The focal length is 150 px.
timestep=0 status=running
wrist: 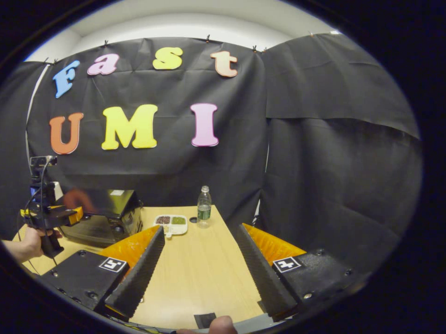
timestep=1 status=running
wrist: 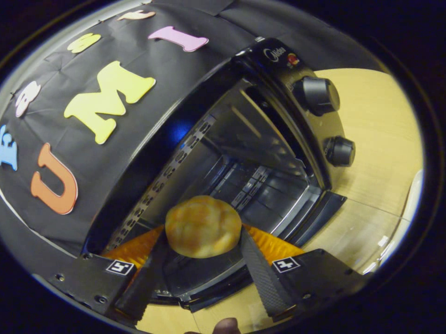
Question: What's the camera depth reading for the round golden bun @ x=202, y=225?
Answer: 4.2 inches

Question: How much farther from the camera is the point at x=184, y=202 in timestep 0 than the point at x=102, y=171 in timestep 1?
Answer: 19.3 inches

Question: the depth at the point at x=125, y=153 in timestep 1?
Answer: 18.6 inches

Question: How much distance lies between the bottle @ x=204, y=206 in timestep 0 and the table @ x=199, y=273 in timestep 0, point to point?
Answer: 12.2 inches

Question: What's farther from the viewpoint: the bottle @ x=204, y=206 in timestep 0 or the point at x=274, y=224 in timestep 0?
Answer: the point at x=274, y=224 in timestep 0

